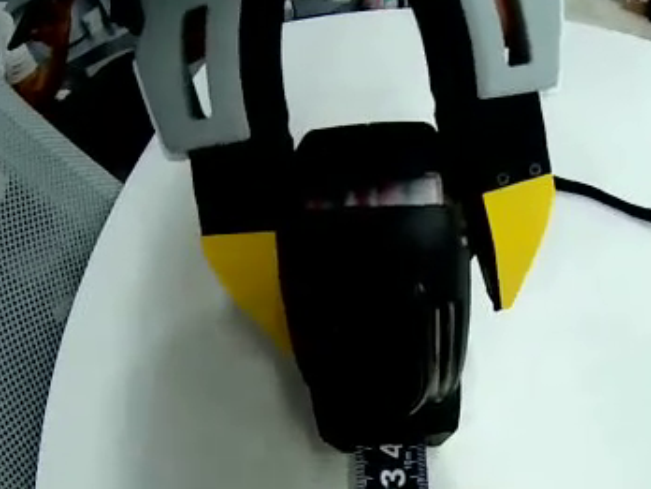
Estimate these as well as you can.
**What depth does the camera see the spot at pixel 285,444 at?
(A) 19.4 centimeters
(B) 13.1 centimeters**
(B) 13.1 centimeters

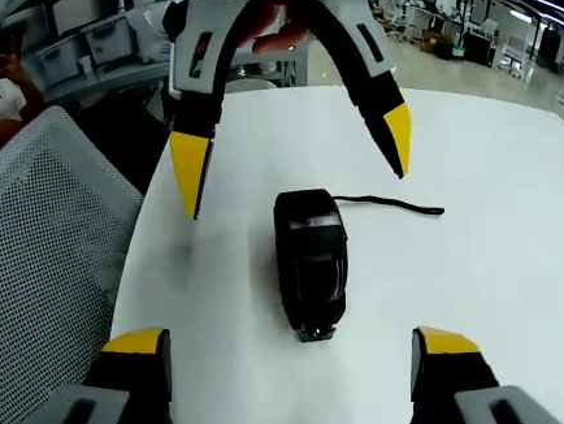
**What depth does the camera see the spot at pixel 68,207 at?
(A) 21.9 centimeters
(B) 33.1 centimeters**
(A) 21.9 centimeters

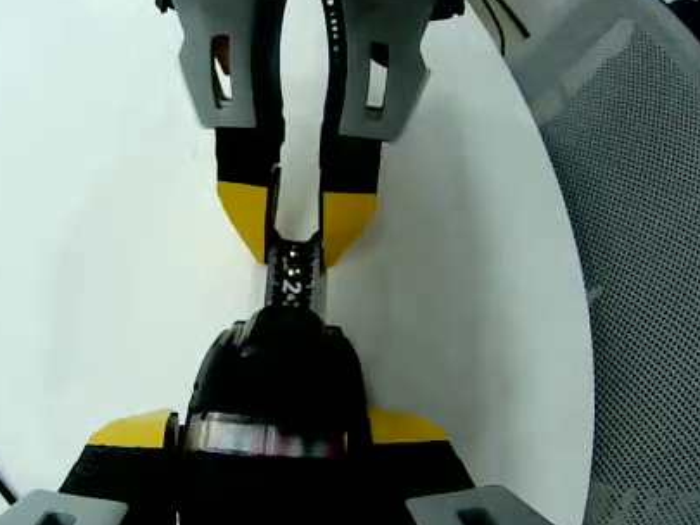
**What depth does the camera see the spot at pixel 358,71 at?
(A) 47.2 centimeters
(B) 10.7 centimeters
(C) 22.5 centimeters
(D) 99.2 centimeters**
(B) 10.7 centimeters

